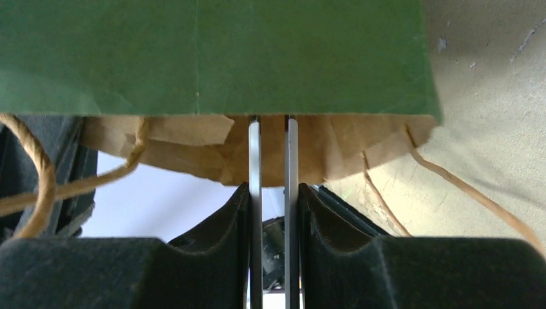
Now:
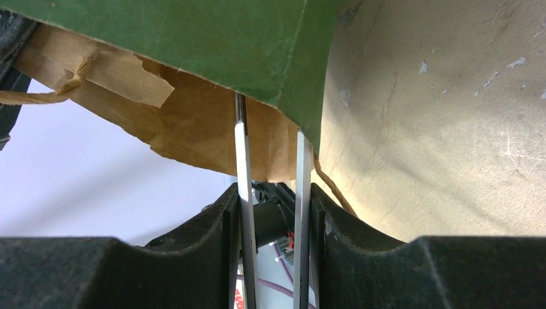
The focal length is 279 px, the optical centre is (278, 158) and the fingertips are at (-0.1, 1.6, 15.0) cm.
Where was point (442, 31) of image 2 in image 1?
[454, 1]
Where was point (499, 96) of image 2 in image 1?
[543, 56]
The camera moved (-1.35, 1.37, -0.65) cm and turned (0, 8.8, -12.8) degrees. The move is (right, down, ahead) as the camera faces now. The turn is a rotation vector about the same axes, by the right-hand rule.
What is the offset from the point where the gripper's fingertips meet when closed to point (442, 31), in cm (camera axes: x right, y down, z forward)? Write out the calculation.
Match in image 1: (454, 1)
Lens distortion: small
Without the rotation = (454, 1) rotated by (0, -8.8, 12.8) degrees = (426, 49)
Parallax in y = 49 - 31 = 18 px
Pixels from centre = 49 - 158 = -109 px
Depth = (focal length * move down - pixels from centre * move ahead) / parallax = (279 * 1.37 - (-109) * (-0.65)) / 18 = (382.23 - 70.85) / 18 = 311.38 / 18 = 17.3 cm
Right of the camera: about 10.4 cm
Down from the camera: about -8.0 cm
From the fingertips = (right, down, depth) - fingertips = (10.4, -8.0, 17.3) - (-0.1, 1.6, 15.0) = (10.5, -9.6, 2.3) cm
Between the fingers? no
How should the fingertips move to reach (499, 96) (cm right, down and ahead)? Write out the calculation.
Match in image 1: (543, 56)
Lens distortion: small
Without the rotation = (543, 56) rotated by (0, -8.8, 12.8) degrees = (485, 118)
Parallax in y = 118 - 96 = 22 px
Pixels from centre = 118 - 158 = -40 px
Depth = (focal length * move down - pixels from centre * move ahead) / parallax = (279 * 1.37 - (-40) * (-0.65)) / 22 = (382.23 - 26) / 22 = 356.23 / 22 = 16.2 cm
Right of the camera: about 13.1 cm
Down from the camera: about -3.7 cm
From the fingertips = (right, down, depth) - fingertips = (13.1, -3.7, 16.2) - (-0.1, 1.6, 15.0) = (13.2, -5.3, 1.2) cm
Between the fingers? no
